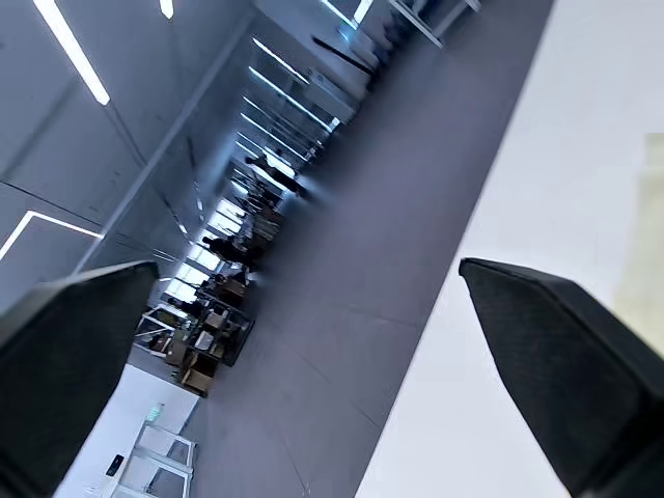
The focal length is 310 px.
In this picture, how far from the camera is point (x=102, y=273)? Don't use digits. eight centimetres
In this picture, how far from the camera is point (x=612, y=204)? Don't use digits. thirty centimetres
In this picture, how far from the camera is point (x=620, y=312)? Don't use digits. twenty-four centimetres
